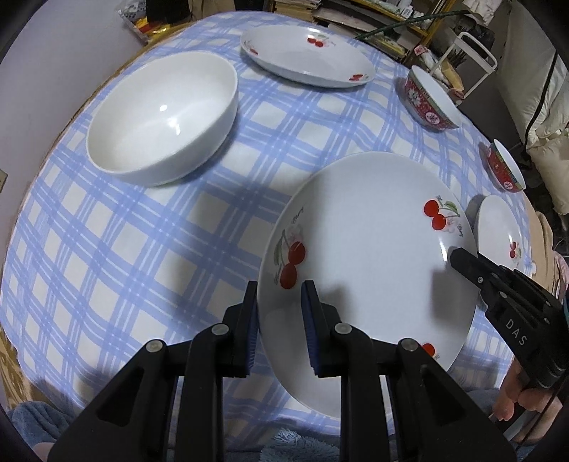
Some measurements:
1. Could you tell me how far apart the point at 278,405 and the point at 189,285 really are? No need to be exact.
Approximately 0.13 meters
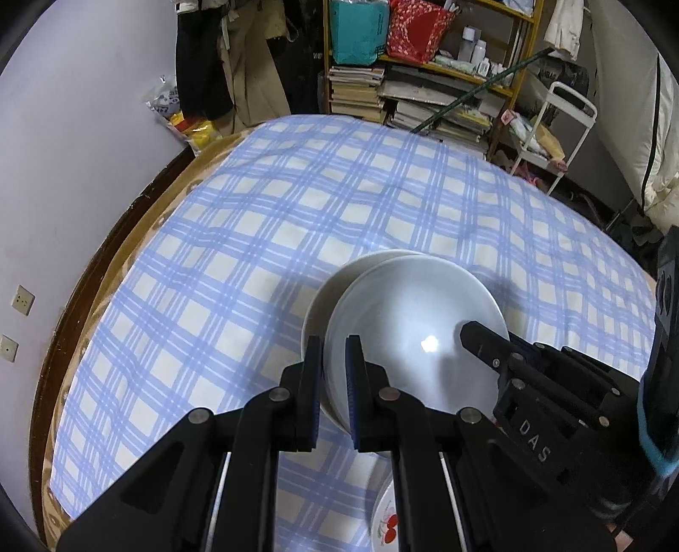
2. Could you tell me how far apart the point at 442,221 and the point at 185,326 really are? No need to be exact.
Approximately 0.29 meters
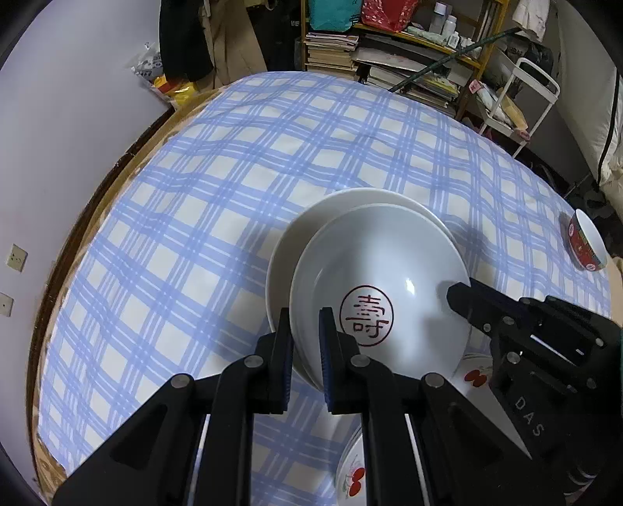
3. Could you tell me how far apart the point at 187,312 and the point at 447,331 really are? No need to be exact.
Approximately 0.20 meters
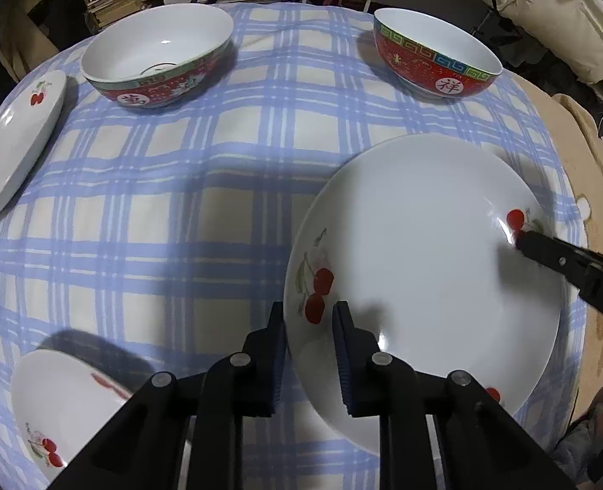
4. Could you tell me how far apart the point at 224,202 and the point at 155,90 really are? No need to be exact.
Approximately 0.09 meters
